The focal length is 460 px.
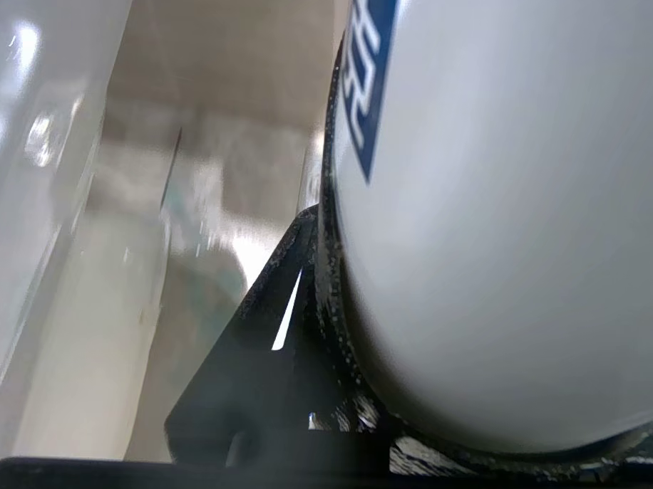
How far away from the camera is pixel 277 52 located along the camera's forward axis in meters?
0.499

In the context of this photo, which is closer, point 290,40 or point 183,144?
point 290,40

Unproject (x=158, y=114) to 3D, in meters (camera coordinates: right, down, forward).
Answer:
(-0.221, -0.172, 0.631)

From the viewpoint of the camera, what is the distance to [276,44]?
0.486 m

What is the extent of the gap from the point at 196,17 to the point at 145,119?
0.204 meters

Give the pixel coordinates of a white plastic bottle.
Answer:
(562, 197)

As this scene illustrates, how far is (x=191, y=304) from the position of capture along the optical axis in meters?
0.562

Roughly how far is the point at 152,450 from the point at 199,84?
1.385ft

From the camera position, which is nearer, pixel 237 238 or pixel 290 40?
pixel 290 40

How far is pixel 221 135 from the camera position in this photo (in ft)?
2.085

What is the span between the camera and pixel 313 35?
467mm

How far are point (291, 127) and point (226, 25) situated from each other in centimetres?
18.9

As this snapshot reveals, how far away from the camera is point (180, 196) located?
23.78 inches

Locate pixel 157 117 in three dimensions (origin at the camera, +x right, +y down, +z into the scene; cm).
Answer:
(-22.2, -16.8, 63.1)

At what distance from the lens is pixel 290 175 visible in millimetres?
632

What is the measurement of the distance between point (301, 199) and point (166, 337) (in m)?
0.238

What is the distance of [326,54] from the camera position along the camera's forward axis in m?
0.495
